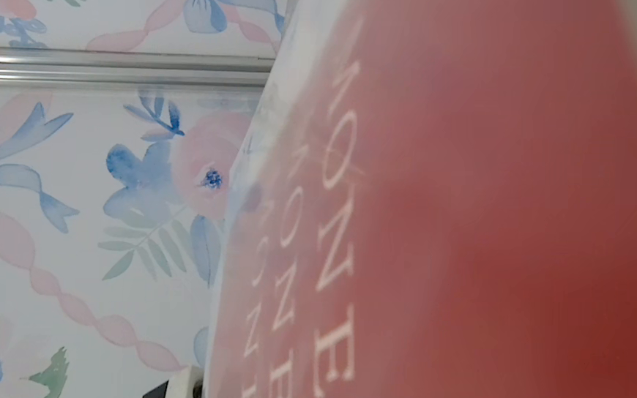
The spot at (111, 21) is at a depth of 0.599 m.
The estimated distance from the spot at (55, 89) to the spot at (70, 123) is 0.053 m.
From the lens, the spot at (70, 123) is about 0.633 m away.
The estimated depth of the spot at (259, 51) from the camera is 0.659 m.
The spot at (111, 21) lies at a distance from the spot at (213, 15) of about 0.124 m.
